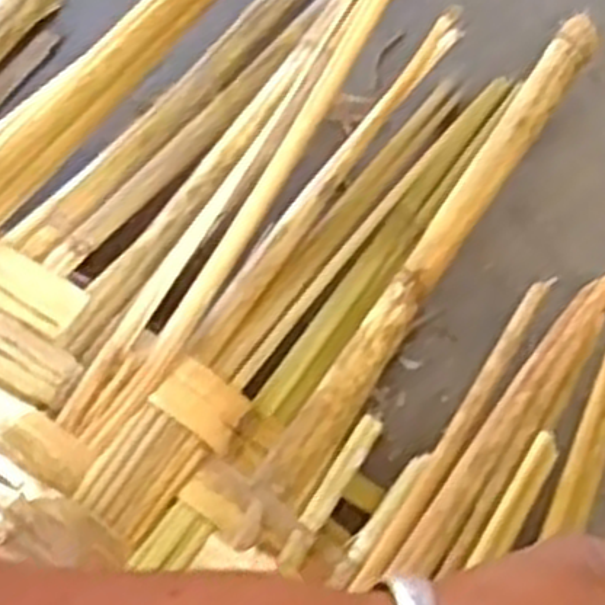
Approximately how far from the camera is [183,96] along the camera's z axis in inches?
19.97

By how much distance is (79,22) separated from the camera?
56.3cm

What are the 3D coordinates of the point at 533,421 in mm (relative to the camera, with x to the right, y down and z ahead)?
(89, 46, 443)

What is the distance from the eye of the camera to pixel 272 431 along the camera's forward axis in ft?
1.45

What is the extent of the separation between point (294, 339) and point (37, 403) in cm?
10.2

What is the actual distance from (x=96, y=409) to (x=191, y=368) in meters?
0.04

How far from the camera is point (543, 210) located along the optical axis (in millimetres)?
520

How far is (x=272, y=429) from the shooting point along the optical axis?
442mm

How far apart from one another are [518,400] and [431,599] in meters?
0.17

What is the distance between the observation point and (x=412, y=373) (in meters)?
0.48

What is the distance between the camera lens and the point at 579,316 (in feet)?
1.52

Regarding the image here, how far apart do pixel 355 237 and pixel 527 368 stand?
90mm

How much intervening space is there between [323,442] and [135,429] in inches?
2.82

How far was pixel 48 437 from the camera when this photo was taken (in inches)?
16.69

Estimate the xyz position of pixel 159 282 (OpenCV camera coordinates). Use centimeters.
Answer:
(-5.5, -0.8, 44.1)

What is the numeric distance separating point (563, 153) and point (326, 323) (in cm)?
15.3

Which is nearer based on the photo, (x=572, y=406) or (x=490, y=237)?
(x=572, y=406)

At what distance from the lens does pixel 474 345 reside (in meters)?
0.49

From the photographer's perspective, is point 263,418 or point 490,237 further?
point 490,237

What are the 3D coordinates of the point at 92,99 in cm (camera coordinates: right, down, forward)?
(-8.9, -8.6, 47.6)

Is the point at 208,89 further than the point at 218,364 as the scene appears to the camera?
Yes
